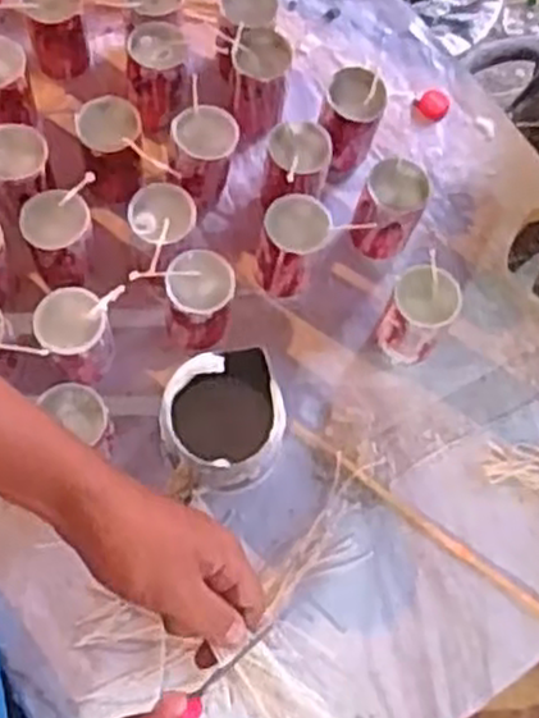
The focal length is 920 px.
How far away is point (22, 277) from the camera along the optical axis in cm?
75.8

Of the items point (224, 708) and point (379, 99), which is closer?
point (224, 708)

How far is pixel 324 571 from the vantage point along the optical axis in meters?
0.711

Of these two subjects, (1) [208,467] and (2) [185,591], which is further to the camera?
(1) [208,467]

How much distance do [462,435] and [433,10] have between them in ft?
1.730

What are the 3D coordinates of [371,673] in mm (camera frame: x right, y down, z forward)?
(73, 225, 686)

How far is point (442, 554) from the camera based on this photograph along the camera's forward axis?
71.3cm

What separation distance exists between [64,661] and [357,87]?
0.496m

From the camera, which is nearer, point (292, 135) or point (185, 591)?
point (185, 591)

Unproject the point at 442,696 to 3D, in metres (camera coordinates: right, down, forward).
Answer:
(0.124, 0.242, 0.691)

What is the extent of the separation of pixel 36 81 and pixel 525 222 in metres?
0.453

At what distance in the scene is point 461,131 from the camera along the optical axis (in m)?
0.838

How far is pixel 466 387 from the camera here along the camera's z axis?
763mm

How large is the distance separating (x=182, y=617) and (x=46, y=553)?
0.234 metres

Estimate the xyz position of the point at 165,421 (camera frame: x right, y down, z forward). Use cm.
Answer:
(-7.1, 4.2, 62.7)

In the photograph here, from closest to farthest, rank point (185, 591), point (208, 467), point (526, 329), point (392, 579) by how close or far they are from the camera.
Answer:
point (185, 591) < point (208, 467) < point (392, 579) < point (526, 329)

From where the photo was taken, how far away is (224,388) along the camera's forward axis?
28.04 inches

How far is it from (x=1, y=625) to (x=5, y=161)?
0.343 meters

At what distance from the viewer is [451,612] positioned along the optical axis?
2.301 feet

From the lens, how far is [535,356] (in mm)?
774

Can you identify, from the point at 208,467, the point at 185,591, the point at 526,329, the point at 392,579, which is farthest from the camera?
the point at 526,329

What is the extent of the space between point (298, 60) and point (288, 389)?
0.324 m

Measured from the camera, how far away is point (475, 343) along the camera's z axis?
0.776 metres
